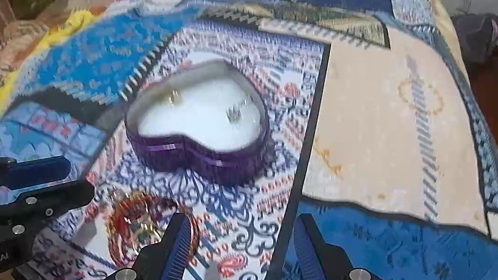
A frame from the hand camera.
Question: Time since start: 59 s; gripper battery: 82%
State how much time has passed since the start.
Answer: 59 seconds have passed since the start.

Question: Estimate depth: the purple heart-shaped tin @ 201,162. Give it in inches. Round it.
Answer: 7in

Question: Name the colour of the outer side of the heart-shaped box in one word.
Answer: Purple

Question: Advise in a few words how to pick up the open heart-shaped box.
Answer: Grip its sides gently and keep it level.

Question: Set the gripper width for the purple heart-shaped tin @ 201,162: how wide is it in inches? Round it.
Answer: 4in

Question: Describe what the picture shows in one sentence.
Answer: A robot gripper is over a patterned patchwork cloth on which sit an open heart-shaped box with small shiny items inside and a pile of colourful bangle-like jewellery.

